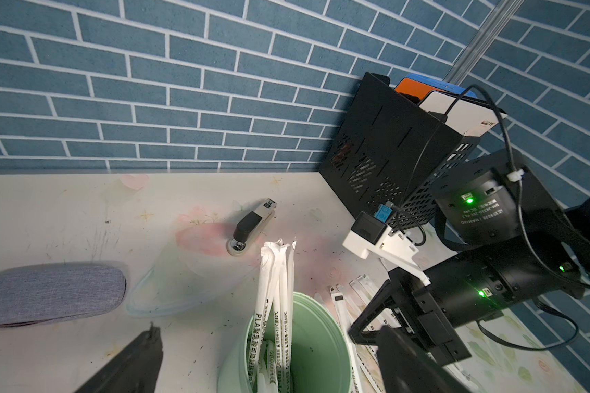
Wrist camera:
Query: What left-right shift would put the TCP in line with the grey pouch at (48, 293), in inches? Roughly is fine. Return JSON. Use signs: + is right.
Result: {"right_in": -11}
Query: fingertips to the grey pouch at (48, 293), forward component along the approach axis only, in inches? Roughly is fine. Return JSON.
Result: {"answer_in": 6}
